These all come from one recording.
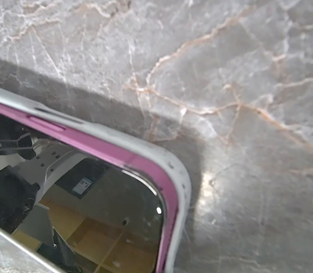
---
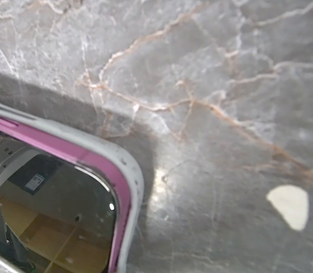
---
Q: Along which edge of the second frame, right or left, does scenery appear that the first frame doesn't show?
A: right
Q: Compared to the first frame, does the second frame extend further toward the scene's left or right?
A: right
